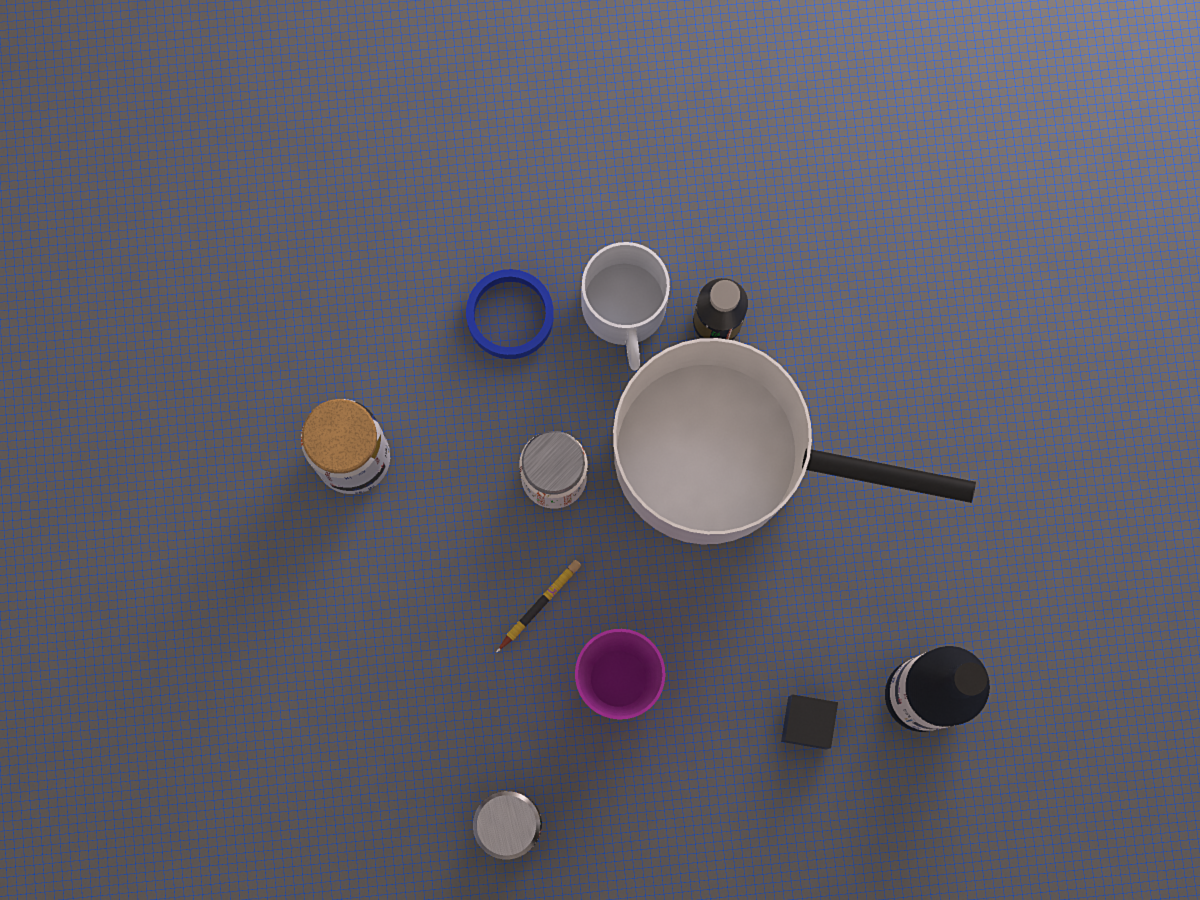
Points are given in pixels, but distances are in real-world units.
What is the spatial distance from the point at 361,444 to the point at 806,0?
0.706m

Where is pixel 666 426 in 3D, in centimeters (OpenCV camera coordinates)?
(7.0, -2.5, 242.1)

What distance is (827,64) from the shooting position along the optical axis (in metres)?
2.489

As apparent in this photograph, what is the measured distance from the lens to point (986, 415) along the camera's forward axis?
2431 mm

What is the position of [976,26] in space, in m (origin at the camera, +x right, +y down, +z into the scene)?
(0.409, -0.461, 2.497)

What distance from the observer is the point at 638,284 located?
244.4 centimetres

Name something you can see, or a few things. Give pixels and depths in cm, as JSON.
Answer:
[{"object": "pen", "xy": [540, 603], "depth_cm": 238.5}, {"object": "bottle", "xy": [720, 309], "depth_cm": 232.0}]

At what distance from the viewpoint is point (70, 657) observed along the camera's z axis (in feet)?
7.809

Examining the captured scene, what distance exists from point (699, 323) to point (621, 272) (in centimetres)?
11.4

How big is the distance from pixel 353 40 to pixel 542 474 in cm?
54.3

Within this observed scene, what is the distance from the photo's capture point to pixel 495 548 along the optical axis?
7.884ft

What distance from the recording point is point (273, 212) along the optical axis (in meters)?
2.456

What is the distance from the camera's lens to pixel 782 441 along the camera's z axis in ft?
7.939

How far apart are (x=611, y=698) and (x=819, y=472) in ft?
1.053

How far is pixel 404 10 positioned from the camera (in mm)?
2492
